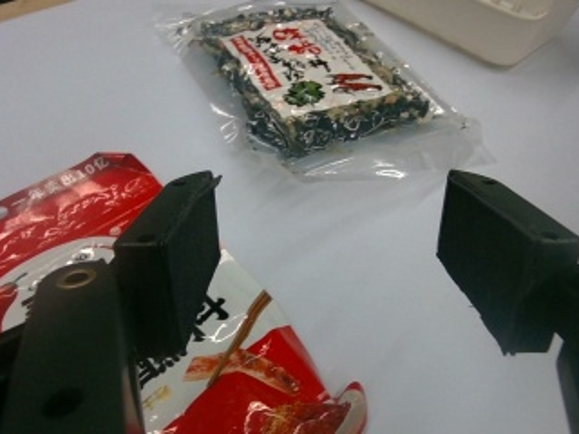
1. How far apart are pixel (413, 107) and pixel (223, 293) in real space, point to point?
204 mm
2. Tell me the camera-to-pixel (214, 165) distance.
264 mm
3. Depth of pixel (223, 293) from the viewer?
203 mm
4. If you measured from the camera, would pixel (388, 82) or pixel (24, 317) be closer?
pixel (24, 317)
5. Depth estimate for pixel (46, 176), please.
250 mm
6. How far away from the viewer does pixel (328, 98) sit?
291 mm
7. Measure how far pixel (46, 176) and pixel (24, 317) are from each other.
98 mm
